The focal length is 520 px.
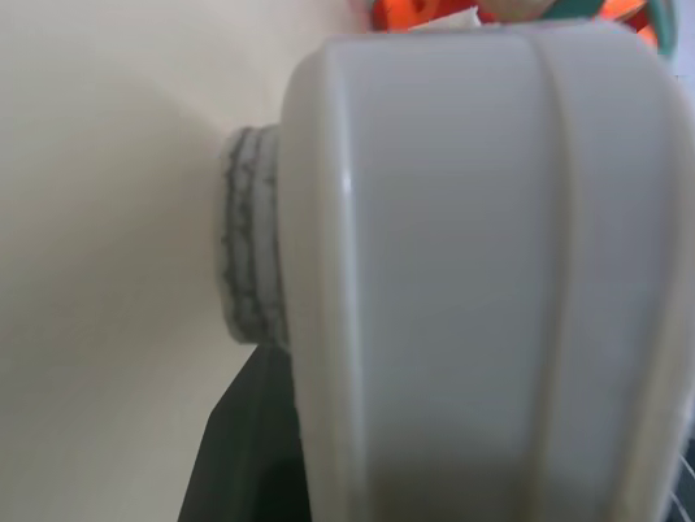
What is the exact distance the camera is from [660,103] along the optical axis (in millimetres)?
53

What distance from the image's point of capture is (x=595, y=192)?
0.163ft

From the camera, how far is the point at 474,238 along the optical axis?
50 millimetres

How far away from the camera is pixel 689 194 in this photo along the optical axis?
0.050 metres

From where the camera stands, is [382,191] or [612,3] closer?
[382,191]

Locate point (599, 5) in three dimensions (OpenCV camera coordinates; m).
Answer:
(0.185, -0.187, 0.373)

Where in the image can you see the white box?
[489,275]

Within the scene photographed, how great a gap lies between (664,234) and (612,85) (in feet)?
0.054

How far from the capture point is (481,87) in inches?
2.10

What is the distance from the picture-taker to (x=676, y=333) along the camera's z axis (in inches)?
2.00

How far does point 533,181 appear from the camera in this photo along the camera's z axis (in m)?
0.051

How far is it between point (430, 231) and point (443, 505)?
1.22 inches

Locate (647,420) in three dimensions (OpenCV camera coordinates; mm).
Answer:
(31, 17, 53)

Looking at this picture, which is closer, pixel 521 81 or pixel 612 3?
pixel 521 81

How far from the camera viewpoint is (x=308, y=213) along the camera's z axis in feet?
0.167

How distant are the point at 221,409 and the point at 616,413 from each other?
0.048 meters

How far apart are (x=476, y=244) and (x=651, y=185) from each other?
0.018 m
